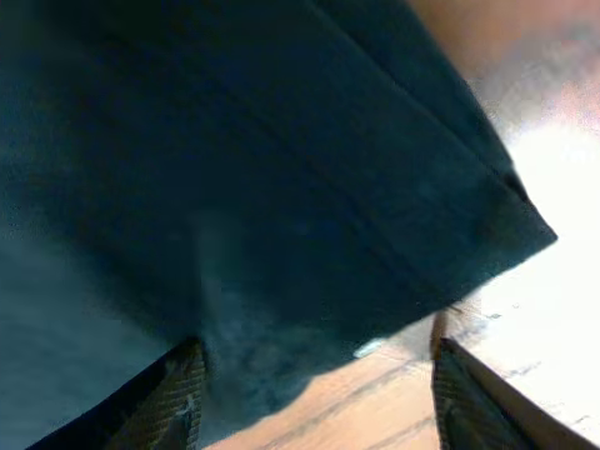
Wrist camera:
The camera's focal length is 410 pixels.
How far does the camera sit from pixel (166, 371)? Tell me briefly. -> Pixel (166, 371) appears at a camera distance of 7.6 centimeters.
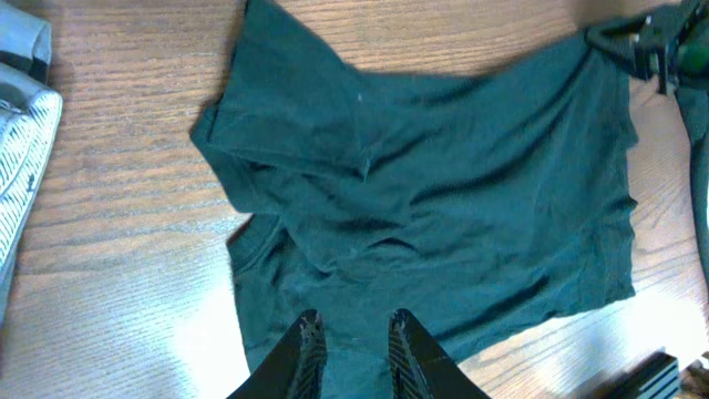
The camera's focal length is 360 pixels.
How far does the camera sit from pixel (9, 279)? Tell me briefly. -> Pixel (9, 279) appears at a camera distance of 22.2 centimeters.
